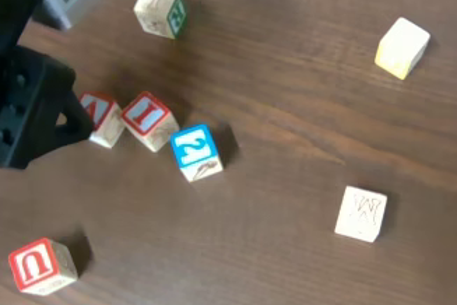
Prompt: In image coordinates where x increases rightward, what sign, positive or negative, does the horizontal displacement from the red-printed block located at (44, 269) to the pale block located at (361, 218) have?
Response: Positive.

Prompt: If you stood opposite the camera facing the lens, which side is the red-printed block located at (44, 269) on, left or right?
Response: Right.

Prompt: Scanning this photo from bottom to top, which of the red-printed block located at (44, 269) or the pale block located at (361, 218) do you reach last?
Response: The pale block.

